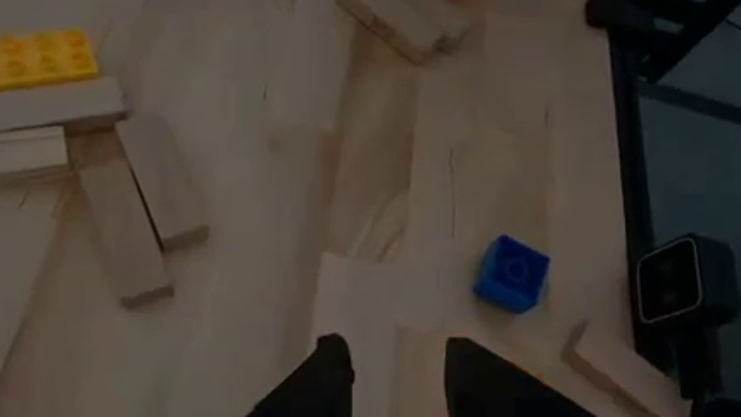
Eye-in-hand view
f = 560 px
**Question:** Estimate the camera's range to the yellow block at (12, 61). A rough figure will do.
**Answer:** 30cm

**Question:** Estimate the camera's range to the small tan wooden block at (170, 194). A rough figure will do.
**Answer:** 29cm

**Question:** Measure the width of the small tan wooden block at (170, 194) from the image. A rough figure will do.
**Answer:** 3cm

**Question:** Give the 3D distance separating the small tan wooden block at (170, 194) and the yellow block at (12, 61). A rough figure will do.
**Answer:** 11cm

